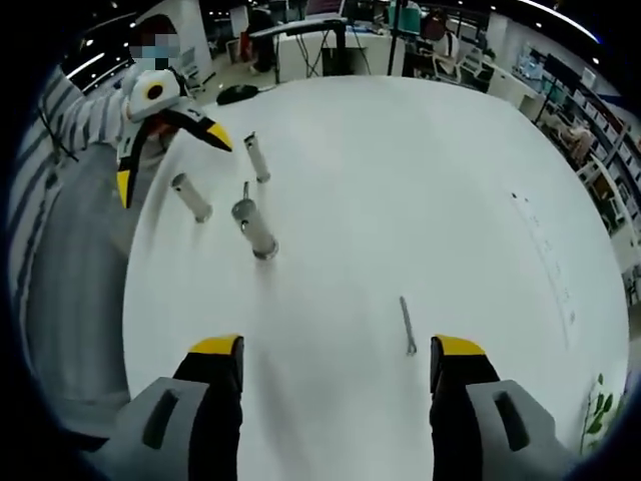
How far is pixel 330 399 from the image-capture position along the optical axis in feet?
0.451

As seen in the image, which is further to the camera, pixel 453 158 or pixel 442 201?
pixel 453 158

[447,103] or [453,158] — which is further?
[447,103]

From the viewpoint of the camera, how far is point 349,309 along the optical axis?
6.84 inches

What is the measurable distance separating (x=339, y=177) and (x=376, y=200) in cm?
5.4

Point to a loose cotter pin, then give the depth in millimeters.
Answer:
(408,325), 165 millimeters

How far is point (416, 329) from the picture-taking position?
0.163m

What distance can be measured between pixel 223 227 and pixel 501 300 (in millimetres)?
315

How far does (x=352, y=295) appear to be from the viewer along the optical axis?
180 millimetres

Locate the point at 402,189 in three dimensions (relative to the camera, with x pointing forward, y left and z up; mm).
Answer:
(235, -83, 65)

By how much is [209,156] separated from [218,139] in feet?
0.249

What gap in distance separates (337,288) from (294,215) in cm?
8.9

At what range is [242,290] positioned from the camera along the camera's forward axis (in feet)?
0.598

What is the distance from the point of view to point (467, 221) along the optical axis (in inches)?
8.40

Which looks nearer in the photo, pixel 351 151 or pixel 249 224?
pixel 249 224

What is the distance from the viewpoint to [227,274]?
7.47 inches

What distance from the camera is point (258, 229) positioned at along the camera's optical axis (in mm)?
157

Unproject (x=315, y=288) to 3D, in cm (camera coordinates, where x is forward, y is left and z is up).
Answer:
(18.3, 1.3, -3.8)
